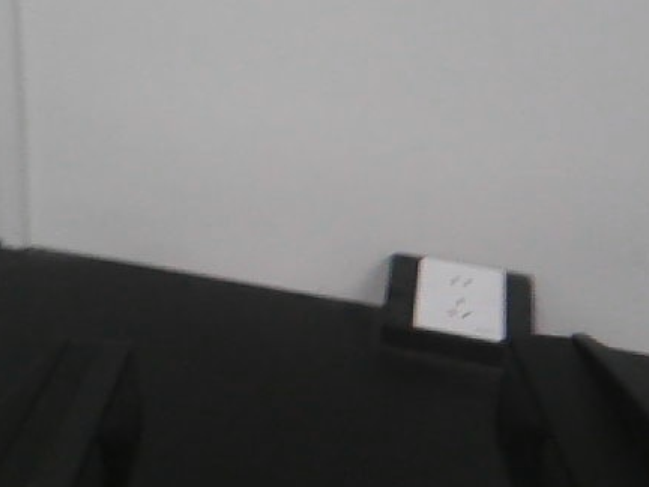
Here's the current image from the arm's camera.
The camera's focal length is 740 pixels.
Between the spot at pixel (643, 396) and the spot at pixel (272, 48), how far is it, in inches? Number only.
27.3
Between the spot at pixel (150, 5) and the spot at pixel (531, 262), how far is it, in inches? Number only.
18.8
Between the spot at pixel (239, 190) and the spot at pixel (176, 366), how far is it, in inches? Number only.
9.0
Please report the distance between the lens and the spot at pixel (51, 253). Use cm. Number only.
83.0
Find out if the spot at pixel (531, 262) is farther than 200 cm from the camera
No
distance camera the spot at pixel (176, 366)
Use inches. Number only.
26.0
